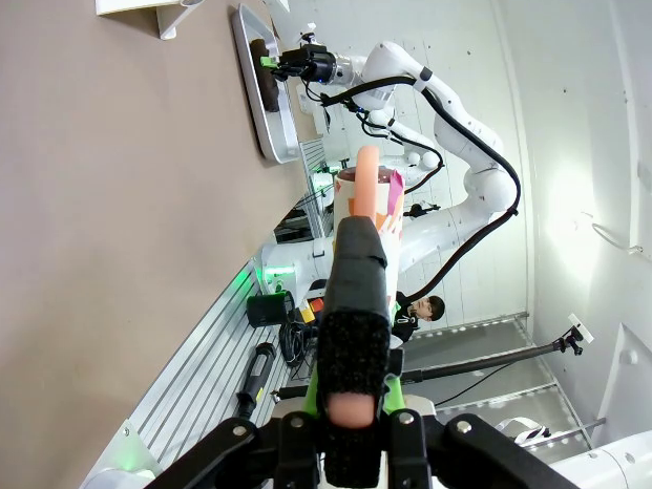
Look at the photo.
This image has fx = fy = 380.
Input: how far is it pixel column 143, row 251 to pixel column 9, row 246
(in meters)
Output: I get 0.148m.
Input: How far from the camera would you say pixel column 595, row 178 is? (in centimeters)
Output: Roughly 221.9cm from the viewpoint.
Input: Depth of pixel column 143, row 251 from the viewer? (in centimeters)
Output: Around 32.1cm.
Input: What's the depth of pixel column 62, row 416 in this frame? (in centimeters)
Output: It's 18.6cm away.
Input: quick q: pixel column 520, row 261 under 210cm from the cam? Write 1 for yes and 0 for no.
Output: 0
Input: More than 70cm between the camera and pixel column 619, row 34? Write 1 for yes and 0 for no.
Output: 1
